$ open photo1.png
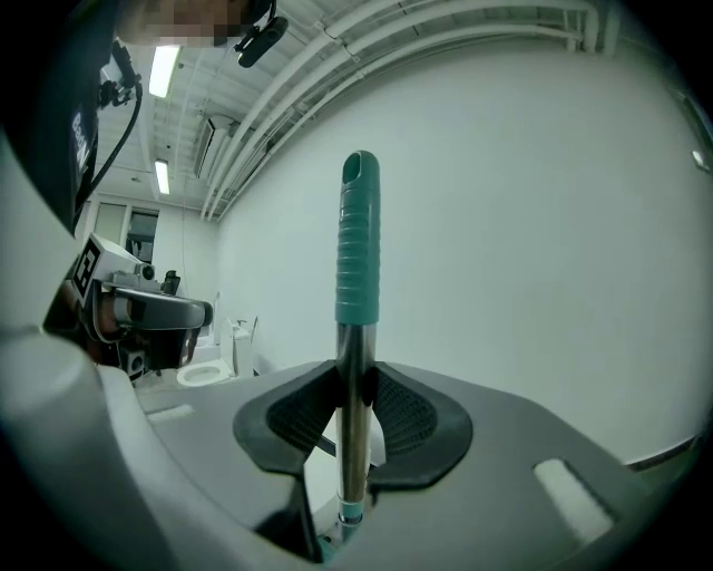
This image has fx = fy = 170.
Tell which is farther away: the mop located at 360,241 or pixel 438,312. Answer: Pixel 438,312
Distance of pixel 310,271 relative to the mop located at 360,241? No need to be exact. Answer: 39 in
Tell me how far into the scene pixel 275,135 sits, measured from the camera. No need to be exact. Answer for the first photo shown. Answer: 52 in
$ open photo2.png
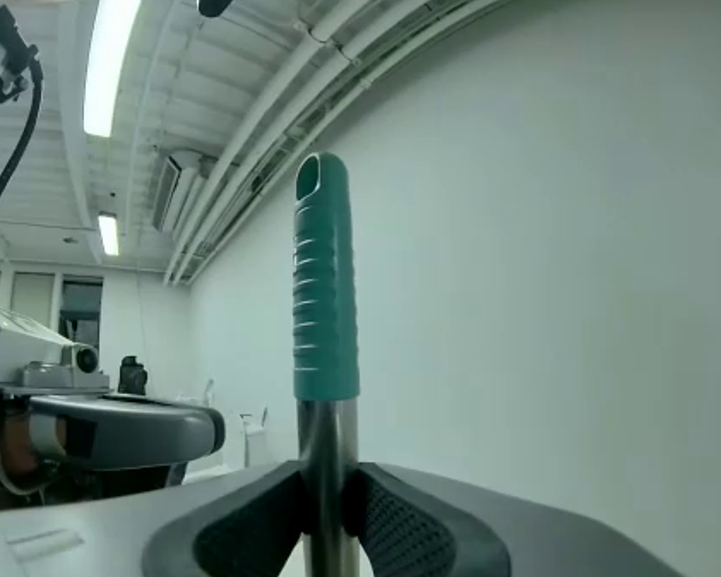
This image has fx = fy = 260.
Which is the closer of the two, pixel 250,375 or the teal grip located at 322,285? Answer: The teal grip located at 322,285
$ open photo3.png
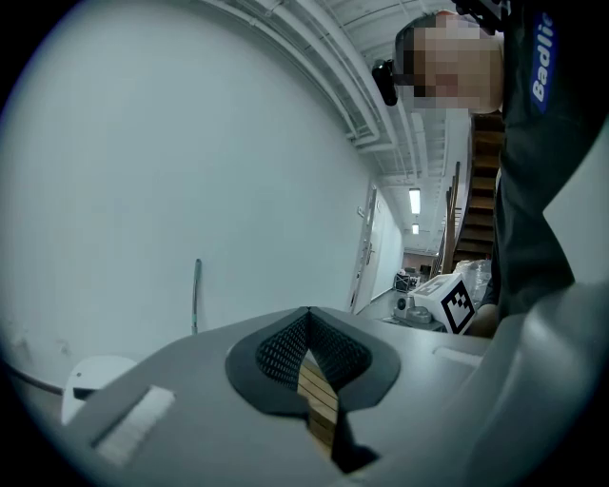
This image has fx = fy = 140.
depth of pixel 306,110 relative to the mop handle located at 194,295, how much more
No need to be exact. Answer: 15 in
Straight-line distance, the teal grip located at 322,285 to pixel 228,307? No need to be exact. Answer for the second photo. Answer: 105 in
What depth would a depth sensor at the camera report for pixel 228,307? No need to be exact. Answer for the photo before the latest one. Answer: 95 in
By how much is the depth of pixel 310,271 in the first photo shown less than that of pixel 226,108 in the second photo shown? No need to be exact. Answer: 19 in
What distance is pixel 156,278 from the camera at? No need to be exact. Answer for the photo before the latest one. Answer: 141 in
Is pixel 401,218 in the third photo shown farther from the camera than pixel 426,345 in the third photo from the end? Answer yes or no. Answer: Yes
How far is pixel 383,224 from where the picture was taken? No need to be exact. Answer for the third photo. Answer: 97 in
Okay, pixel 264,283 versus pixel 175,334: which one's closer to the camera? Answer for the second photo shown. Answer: Pixel 264,283
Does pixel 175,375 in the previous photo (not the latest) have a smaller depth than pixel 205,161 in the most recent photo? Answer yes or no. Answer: No
